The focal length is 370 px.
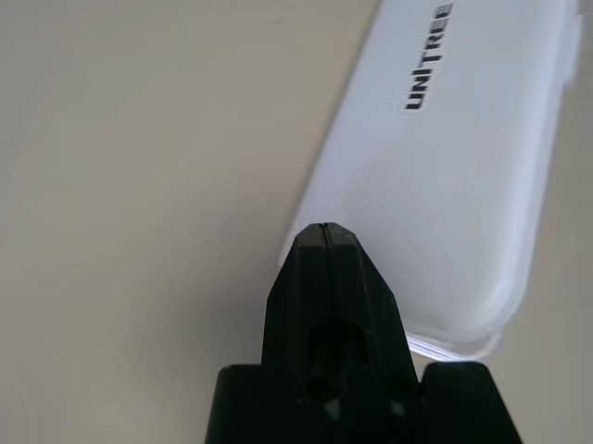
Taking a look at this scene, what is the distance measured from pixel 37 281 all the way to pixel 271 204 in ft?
0.375

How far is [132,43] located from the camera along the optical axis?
0.711 feet

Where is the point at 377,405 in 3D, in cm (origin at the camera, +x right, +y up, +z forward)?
(1.2, -2.8, 5.7)

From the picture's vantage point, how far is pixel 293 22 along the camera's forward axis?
21.8cm

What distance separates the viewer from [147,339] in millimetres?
157

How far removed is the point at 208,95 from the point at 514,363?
195mm

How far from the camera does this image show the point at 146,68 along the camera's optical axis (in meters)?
0.210

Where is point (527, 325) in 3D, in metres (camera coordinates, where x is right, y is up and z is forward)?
(0.098, -0.043, 0.155)

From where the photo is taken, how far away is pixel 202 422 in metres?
0.145

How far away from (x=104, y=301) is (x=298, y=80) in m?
0.149

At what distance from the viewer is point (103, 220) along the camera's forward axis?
0.582 ft

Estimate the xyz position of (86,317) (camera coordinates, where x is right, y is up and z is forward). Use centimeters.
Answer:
(-9.4, -4.1, 16.2)

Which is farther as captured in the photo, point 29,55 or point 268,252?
point 29,55

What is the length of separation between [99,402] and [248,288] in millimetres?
76

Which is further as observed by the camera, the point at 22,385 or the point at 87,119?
the point at 87,119

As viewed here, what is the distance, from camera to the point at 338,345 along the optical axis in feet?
0.236

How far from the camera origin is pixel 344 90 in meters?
0.196

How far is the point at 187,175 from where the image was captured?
18.4 centimetres

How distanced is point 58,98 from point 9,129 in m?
0.031

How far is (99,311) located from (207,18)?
17.9 cm
